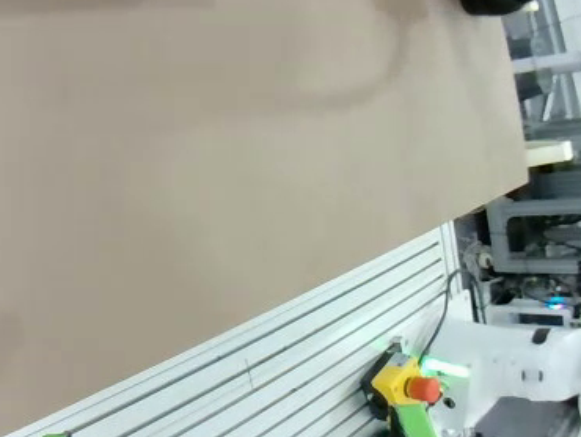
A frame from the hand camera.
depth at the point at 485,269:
277.6 cm
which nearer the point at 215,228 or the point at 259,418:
the point at 215,228
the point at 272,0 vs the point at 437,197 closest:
the point at 272,0
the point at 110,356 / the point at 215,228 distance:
13.7 cm
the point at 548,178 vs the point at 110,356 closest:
the point at 110,356
